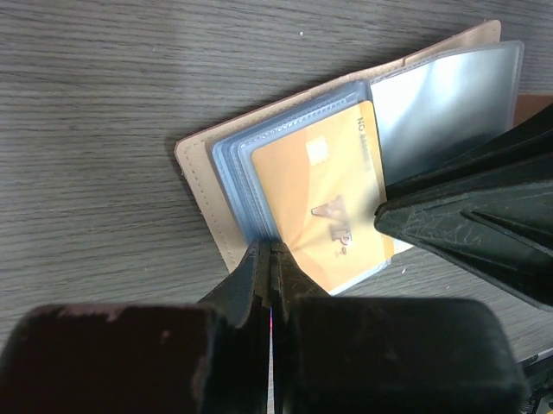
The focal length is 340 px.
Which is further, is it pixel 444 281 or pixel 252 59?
pixel 444 281

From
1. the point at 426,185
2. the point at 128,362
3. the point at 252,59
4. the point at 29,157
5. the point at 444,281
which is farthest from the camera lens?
the point at 444,281

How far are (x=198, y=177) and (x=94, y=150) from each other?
0.122ft

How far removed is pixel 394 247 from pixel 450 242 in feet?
0.105

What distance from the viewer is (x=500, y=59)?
0.517 feet

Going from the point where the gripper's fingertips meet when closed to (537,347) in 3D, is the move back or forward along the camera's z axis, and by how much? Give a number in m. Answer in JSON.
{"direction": "forward", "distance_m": 0.170}

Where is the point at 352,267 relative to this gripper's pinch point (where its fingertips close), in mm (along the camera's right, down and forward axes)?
(40, 11, 17)

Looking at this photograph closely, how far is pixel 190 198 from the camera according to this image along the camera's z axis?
0.138m

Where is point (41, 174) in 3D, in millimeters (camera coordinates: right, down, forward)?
(-80, -12, 114)

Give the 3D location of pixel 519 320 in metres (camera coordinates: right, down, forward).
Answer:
(0.208, 0.096, 0.288)

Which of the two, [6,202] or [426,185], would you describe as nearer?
[6,202]

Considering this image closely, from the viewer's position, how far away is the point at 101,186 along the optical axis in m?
0.123

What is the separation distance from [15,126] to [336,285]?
0.143 m

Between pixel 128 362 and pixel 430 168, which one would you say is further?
pixel 430 168

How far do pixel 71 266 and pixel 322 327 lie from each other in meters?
0.126

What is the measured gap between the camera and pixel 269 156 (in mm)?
132

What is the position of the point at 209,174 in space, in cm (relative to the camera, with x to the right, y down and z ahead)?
(-2.7, -1.4, 13.4)

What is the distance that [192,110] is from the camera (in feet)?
0.419

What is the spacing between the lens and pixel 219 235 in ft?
0.475

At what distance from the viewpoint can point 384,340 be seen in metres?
0.032

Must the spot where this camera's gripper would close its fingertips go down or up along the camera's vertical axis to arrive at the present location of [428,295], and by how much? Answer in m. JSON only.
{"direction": "down", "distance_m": 0.039}

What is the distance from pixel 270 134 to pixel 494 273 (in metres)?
0.113

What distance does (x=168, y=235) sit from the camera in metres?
0.139

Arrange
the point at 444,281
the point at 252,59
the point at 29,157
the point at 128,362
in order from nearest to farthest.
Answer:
1. the point at 128,362
2. the point at 29,157
3. the point at 252,59
4. the point at 444,281

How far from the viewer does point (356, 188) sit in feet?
0.494

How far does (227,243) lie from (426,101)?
11.0 centimetres

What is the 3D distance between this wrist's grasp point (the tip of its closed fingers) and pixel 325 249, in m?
0.026
